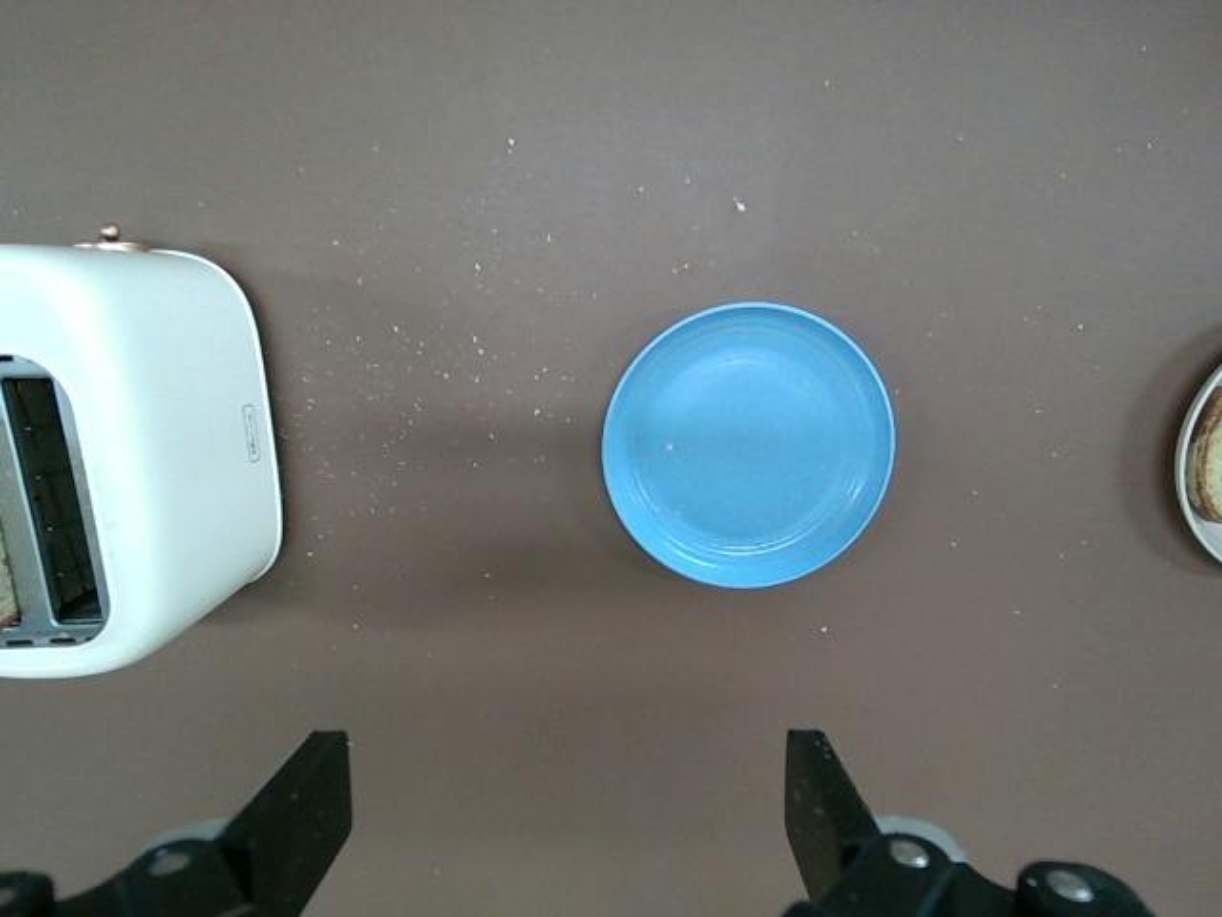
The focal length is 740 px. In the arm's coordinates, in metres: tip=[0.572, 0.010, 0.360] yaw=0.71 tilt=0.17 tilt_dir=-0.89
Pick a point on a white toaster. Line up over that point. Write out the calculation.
White toaster: at (138, 444)
Where the gripper would land: (604, 427)
Error right in the picture ≈ -0.231 m
Error up in the picture ≈ 0.023 m, after correcting for the viewing angle (in raw pixels, the point is below the landing spot)
Picture right, in the arm's axes = (cos(yaw), sin(yaw)) = (cos(0.71), sin(0.71)) = (0.758, 0.652)
Picture up, in the arm's axes = (-sin(yaw), cos(yaw)) = (-0.652, 0.758)
Move = error right * picture right + error up * picture up = -0.231 * (0.758, 0.652) + 0.023 * (-0.652, 0.758) = (-0.190, -0.133) m
New position = tip + move = (0.572, 0.010) + (-0.190, -0.133) = (0.382, -0.123) m
Length of the move = sqrt((-0.190)^2 + (-0.133)^2) = 0.232 m
Lined up already (within 0.02 m)? 0.232 >= 0.02, so no
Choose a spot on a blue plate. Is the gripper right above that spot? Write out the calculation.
Blue plate: at (749, 430)
Where the gripper would land: (604, 427)
Error right in the picture ≈ 0.101 m
Error up in the picture ≈ -0.007 m
Picture right, in the arm's axes = (cos(yaw), sin(yaw)) = (cos(0.71), sin(0.71)) = (0.758, 0.652)
Picture up, in the arm's axes = (-sin(yaw), cos(yaw)) = (-0.652, 0.758)
Move = error right * picture right + error up * picture up = 0.101 * (0.758, 0.652) + (-0.007) * (-0.652, 0.758) = (0.081, 0.061) m
New position = tip + move = (0.572, 0.010) + (0.081, 0.061) = (0.653, 0.071) m
Length of the move = sqrt(0.081^2 + 0.061^2) = 0.101 m
Lined up (within 0.02 m)? 0.101 >= 0.02, so no
